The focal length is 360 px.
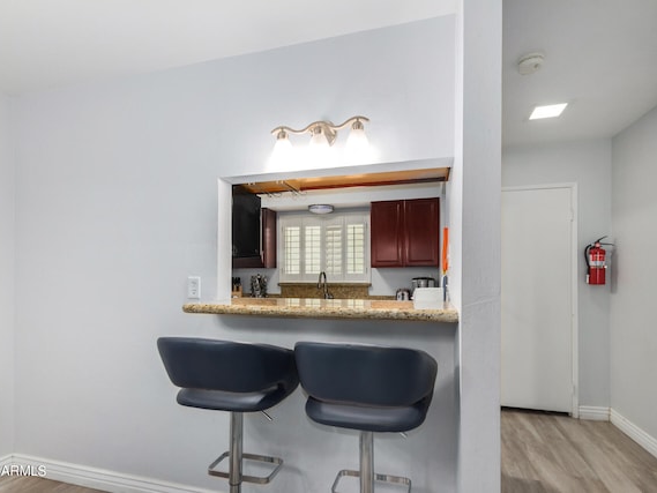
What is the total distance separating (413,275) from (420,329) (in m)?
0.44

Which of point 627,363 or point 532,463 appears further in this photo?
point 627,363

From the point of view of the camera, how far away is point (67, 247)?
2.27 metres

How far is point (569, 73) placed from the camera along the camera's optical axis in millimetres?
2092

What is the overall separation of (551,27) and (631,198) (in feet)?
5.95

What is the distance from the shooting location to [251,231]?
6.88 ft

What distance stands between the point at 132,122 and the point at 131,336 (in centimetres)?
126

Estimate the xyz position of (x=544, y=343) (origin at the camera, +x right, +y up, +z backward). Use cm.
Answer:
(192, -86, -317)

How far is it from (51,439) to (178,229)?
5.21ft

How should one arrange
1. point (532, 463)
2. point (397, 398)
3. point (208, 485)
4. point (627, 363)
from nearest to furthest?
point (397, 398)
point (208, 485)
point (532, 463)
point (627, 363)

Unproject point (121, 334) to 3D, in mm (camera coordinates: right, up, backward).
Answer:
(-1213, -516, -2142)

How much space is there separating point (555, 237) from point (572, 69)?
1.59m

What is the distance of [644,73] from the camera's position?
209cm

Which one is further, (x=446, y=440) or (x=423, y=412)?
(x=446, y=440)

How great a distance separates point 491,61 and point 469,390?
1115 mm

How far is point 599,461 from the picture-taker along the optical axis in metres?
2.40

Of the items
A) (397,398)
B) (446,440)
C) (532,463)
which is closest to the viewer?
(397,398)

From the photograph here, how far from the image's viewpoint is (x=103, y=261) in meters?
2.19

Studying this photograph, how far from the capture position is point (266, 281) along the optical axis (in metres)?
2.13

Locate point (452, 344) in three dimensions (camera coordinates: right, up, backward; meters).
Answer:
(0.55, -0.44, -1.61)

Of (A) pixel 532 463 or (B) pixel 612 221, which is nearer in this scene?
(A) pixel 532 463

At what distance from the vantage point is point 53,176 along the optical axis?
91.0 inches

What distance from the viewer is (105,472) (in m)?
2.14
